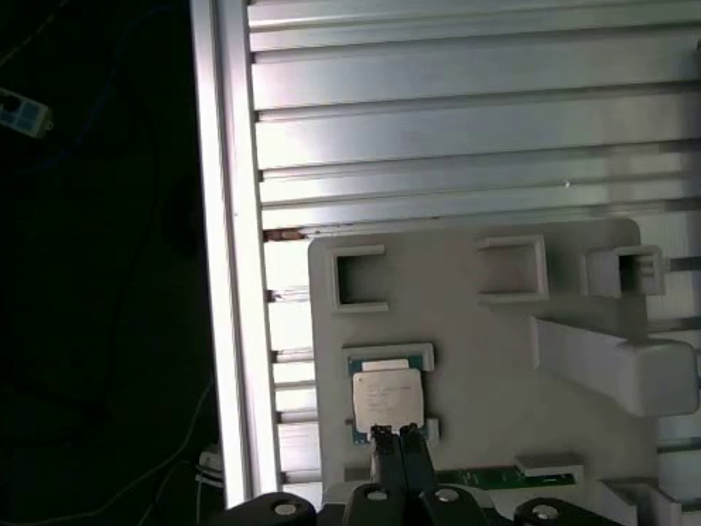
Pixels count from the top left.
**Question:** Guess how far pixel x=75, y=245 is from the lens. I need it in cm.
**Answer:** around 119.0 cm

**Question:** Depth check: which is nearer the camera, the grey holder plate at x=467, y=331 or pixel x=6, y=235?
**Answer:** the grey holder plate at x=467, y=331

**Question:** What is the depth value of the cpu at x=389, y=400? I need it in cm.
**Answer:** around 34.8 cm

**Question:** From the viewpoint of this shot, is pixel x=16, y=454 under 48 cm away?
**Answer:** nope

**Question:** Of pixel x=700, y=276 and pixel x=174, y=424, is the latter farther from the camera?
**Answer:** yep

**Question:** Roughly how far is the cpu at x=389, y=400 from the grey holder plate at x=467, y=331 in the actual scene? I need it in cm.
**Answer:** around 6.7 cm

